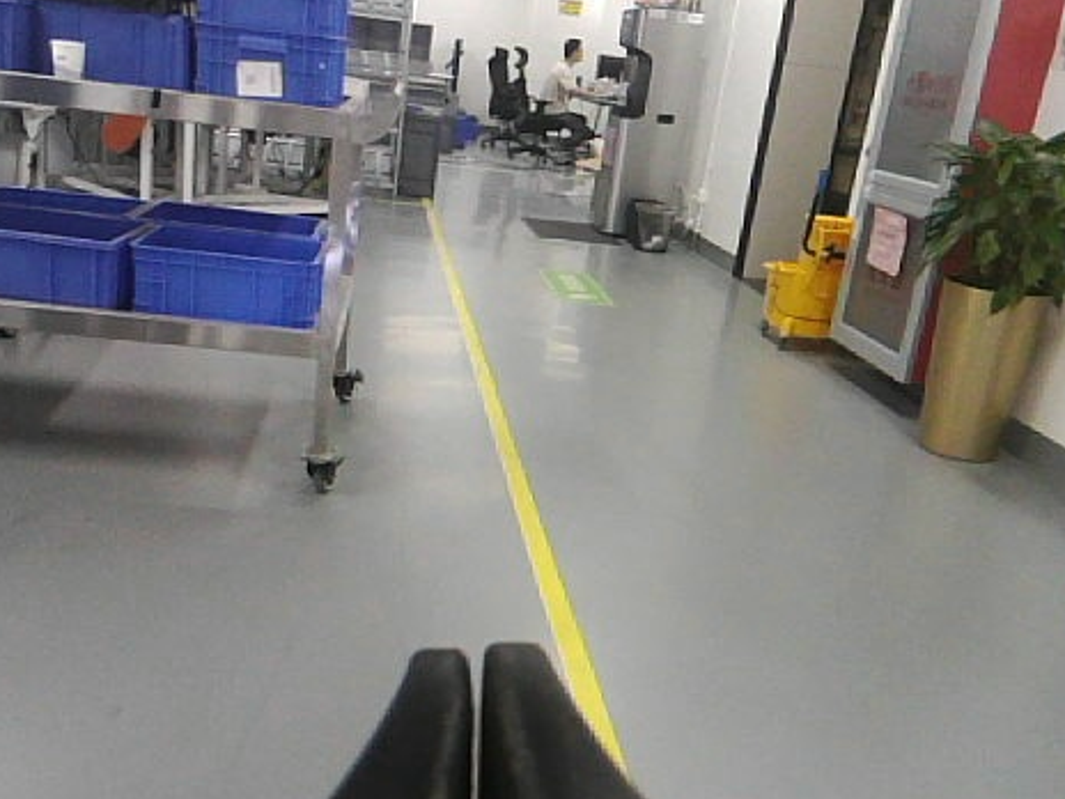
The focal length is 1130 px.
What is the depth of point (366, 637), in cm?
205.8
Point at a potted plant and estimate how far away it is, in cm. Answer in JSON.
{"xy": [1004, 226], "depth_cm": 332.4}
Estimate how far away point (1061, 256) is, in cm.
325.8
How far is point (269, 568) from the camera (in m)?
2.272
